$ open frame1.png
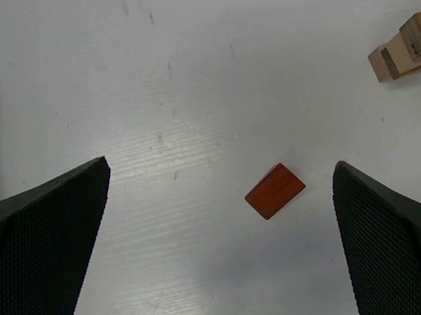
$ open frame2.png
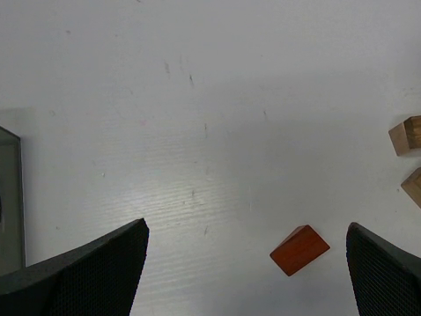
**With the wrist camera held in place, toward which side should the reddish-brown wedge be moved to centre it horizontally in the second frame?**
Left

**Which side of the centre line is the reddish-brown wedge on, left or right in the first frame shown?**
Right

